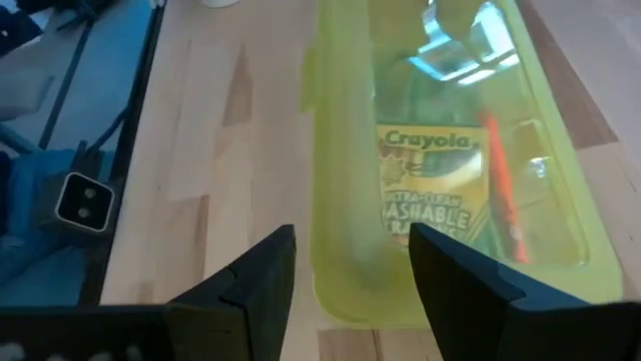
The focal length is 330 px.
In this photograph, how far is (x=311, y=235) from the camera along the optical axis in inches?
9.45

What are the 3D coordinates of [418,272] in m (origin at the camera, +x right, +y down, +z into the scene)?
(0.027, 0.027, 0.096)

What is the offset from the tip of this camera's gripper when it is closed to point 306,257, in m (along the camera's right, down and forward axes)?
(-0.026, 0.036, 0.125)

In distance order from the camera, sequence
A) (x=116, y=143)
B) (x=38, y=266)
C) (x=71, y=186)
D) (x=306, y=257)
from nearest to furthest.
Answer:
(x=306, y=257)
(x=71, y=186)
(x=38, y=266)
(x=116, y=143)

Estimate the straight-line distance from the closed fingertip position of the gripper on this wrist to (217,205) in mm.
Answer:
194

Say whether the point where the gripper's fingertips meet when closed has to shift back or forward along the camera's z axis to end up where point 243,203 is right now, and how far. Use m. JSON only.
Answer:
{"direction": "forward", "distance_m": 0.159}

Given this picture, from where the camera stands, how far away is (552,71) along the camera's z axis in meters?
0.25

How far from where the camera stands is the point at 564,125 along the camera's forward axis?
0.22 meters

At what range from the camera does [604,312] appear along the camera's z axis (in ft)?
0.13

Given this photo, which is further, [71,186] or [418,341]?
[71,186]

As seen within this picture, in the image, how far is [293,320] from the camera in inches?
8.53

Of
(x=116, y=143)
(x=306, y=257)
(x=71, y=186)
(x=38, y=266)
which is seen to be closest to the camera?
(x=306, y=257)

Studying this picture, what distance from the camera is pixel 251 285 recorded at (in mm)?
64

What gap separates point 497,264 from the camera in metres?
0.07

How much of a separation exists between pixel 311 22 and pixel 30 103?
1.279 feet

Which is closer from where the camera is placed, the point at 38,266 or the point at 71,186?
the point at 71,186

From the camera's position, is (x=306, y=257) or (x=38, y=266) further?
(x=38, y=266)

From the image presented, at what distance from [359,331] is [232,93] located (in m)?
0.25

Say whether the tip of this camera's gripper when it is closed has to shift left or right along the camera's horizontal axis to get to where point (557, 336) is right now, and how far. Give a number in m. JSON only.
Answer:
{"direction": "right", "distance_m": 0.023}

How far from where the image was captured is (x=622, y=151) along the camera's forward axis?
21.1 cm

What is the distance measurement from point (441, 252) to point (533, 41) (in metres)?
0.27

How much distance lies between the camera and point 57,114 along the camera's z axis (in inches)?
15.61

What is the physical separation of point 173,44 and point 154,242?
0.837 ft

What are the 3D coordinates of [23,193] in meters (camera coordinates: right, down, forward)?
(-0.306, 0.012, 0.322)

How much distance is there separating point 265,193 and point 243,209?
22 mm

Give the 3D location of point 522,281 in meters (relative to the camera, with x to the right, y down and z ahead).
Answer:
(0.040, 0.020, 0.066)

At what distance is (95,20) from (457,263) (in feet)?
2.01
